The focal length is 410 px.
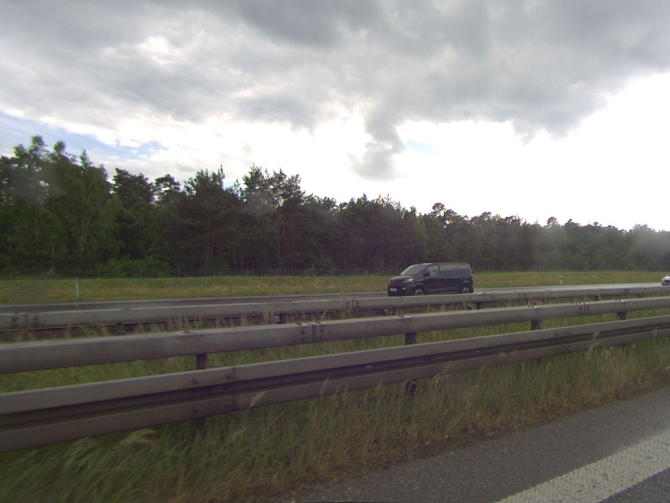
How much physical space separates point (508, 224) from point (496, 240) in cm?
850

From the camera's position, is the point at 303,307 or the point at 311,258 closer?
the point at 303,307

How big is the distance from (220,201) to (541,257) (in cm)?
5910

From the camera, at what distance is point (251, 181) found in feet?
165

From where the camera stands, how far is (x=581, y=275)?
60.3 m

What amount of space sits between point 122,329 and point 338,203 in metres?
57.1

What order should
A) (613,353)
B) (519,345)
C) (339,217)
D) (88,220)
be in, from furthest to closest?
1. (339,217)
2. (88,220)
3. (613,353)
4. (519,345)

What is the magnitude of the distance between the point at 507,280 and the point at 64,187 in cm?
5120

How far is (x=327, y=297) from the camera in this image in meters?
6.21

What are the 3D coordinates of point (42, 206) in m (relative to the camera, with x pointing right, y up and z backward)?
(-27.25, 4.03, -39.86)

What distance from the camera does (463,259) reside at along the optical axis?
65723mm

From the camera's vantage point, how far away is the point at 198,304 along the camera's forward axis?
17.4 ft

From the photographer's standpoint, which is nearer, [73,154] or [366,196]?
[73,154]

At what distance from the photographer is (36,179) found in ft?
133

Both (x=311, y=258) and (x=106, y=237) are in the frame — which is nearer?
(x=106, y=237)

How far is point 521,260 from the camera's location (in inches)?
2982

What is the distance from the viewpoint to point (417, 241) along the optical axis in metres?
59.6

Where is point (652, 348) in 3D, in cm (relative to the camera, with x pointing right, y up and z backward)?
(454, -132, -568)

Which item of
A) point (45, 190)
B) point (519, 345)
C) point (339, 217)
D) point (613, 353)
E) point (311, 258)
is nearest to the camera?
point (519, 345)

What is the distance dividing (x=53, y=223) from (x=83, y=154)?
7.64 m

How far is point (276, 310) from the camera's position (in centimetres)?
575

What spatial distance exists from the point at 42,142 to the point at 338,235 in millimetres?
34045

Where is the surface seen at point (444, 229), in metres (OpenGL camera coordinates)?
(17.46, 3.30, -64.57)
